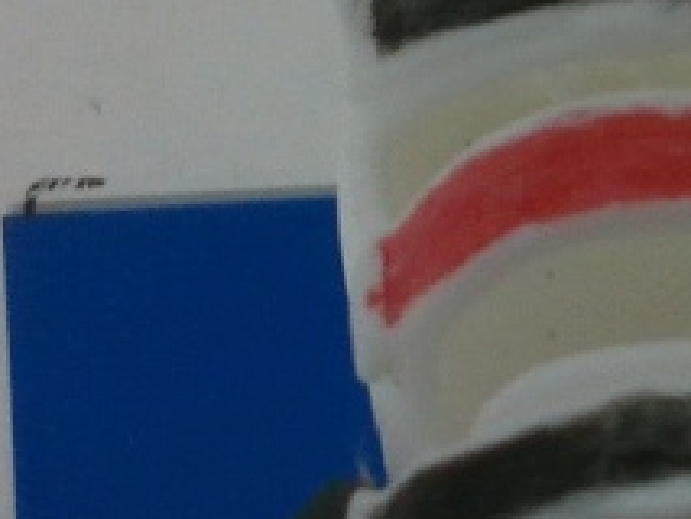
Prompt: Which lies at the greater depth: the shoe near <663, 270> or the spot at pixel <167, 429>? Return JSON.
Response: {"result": "spot at pixel <167, 429>"}

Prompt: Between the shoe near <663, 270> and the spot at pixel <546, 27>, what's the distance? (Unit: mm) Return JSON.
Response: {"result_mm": 19}

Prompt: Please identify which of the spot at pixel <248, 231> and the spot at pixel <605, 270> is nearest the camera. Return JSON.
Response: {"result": "spot at pixel <605, 270>"}

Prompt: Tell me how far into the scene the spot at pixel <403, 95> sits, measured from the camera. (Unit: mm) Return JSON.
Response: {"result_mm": 107}

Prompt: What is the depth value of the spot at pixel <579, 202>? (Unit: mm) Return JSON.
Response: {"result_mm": 97}

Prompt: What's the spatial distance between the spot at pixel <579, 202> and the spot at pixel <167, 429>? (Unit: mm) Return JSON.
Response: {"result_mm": 142}

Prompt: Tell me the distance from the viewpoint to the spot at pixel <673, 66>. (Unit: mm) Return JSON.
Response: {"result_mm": 100}

